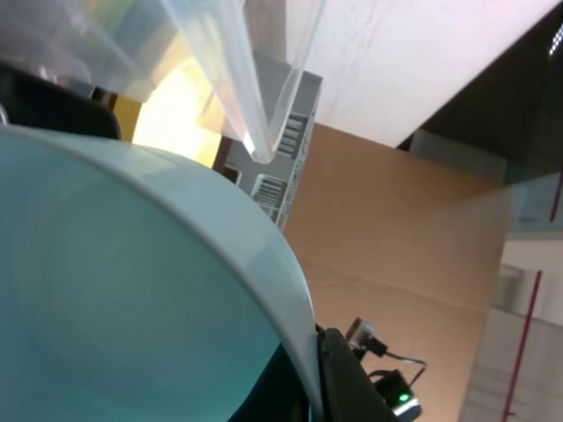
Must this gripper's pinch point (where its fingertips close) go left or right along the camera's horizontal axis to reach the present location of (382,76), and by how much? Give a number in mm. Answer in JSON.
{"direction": "right", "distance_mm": 203}

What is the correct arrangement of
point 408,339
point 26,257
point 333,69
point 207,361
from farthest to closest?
point 408,339 → point 333,69 → point 207,361 → point 26,257

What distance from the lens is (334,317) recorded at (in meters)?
1.121

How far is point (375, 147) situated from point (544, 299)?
4.924 ft

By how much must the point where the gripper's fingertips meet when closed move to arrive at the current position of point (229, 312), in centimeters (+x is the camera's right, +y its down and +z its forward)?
(-2.5, 0.4, 4.9)

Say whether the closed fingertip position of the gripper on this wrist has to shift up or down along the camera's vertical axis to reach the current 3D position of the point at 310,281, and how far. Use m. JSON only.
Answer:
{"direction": "down", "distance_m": 0.177}

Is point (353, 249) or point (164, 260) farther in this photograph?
point (353, 249)

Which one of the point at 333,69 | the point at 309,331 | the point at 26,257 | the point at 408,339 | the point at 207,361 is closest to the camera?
the point at 309,331

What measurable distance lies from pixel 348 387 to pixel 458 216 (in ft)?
4.019

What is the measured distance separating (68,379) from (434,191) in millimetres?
1169

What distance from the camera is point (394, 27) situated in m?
0.598

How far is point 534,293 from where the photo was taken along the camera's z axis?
2.000 meters

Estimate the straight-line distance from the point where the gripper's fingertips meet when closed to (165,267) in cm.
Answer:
6.8

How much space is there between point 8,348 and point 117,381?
0.040 metres

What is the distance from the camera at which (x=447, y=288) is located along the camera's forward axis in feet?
3.723

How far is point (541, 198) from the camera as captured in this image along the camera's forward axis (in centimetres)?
190.3

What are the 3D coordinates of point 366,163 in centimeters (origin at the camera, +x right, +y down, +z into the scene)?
(26.5, -14.7, 116.9)

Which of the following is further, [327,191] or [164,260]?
[327,191]

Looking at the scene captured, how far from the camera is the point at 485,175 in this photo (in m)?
1.225

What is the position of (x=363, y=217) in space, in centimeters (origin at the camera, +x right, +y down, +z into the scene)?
(25.0, 2.0, 115.0)

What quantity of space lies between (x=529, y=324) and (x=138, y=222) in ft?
7.982

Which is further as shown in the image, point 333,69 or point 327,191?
point 327,191

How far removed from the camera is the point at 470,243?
115.1 centimetres

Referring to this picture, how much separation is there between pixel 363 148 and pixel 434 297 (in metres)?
0.508

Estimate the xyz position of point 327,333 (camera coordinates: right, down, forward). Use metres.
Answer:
(0.011, 0.028, 0.085)

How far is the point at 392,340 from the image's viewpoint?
3.656 ft

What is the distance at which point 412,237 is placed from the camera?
114.7 cm
